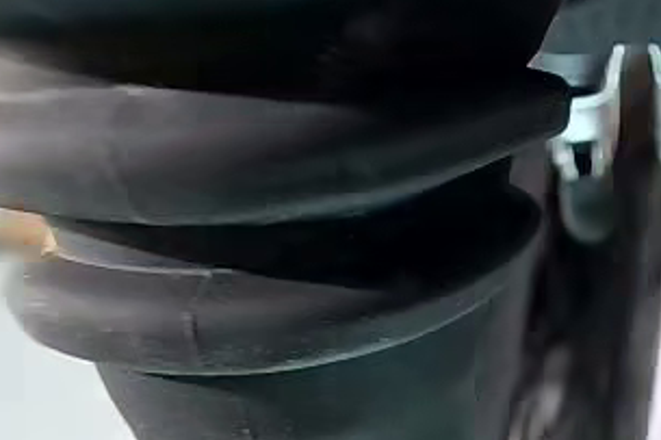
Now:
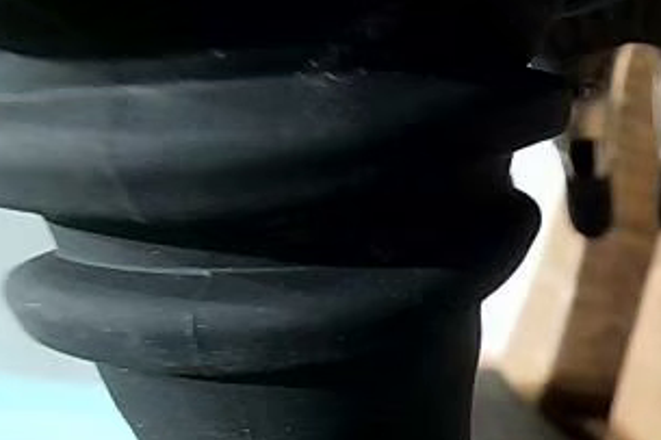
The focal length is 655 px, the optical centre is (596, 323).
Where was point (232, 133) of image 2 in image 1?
on the gripper
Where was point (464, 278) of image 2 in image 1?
on the gripper
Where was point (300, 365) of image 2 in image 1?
on the gripper
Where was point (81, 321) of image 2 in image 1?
on the gripper
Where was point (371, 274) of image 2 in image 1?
on the gripper
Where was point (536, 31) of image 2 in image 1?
on the gripper
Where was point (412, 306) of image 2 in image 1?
on the gripper
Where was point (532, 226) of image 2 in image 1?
on the gripper
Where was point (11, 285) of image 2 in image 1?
on the gripper
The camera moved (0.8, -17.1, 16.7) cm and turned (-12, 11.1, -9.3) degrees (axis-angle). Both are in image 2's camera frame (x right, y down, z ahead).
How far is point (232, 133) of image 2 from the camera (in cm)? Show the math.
Match in image 1: it moves with the camera, so can't triangulate
Depth by eye ≈ 5.0 cm
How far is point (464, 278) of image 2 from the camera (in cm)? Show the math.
Match in image 1: it moves with the camera, so can't triangulate
Depth by eye ≈ 6.3 cm
